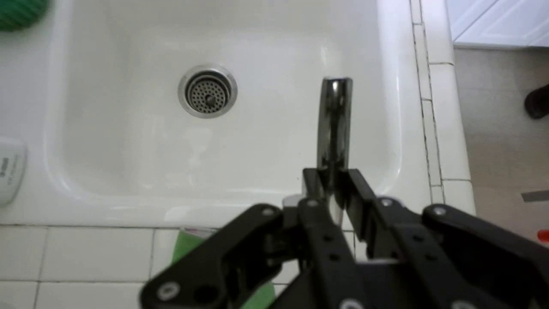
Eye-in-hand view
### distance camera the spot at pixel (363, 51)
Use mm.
516 mm

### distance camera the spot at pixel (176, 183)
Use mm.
560 mm

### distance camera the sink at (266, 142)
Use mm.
591 mm

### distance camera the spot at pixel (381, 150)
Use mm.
416 mm

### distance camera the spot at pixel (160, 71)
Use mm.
604 mm

